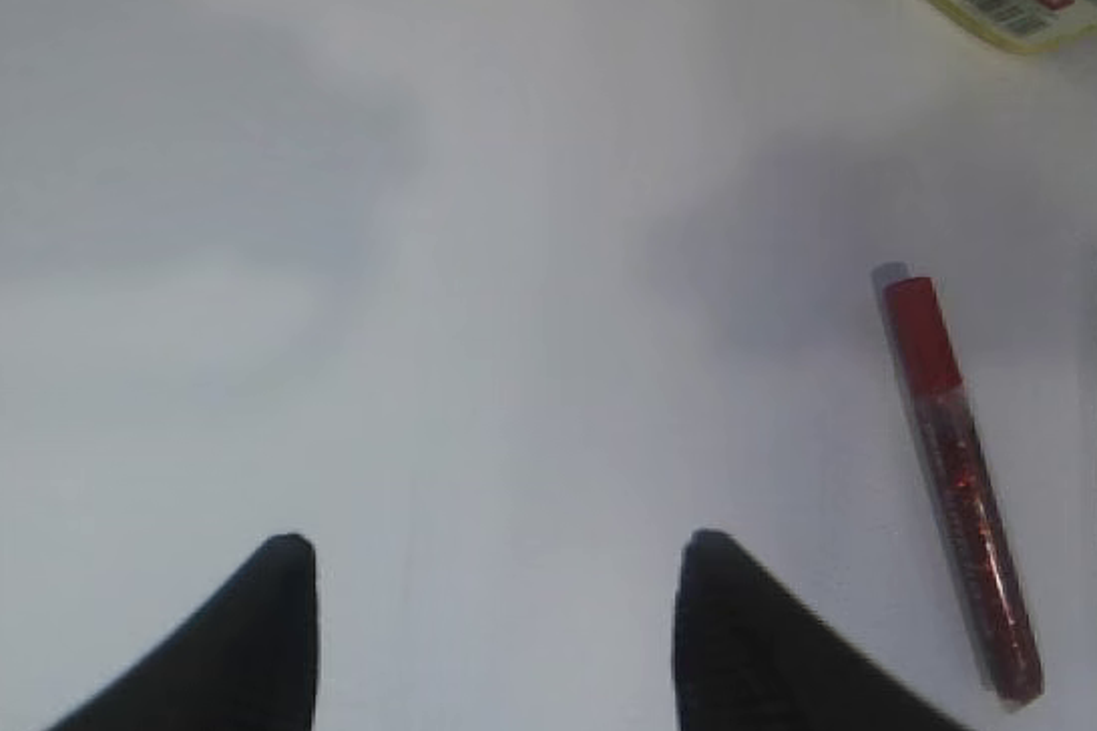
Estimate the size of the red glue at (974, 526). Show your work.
True size ≈ 12.7 cm
Edges: (903, 279), (1025, 704)
Apparent size = √((1025 − 903)² + (704 − 279)²) = 442 px
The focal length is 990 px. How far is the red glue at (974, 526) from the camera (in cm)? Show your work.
Distance = focal length × true size / apparent size = 990 × 12.7 / 442 = 28.4 cm
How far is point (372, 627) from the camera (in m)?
0.278
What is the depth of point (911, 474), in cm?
29.2
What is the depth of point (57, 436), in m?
0.269
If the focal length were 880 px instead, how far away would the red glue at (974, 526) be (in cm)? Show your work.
Distance = focal length × true size / apparent size = 880 × 12.7 / 442 = 25.3 cm
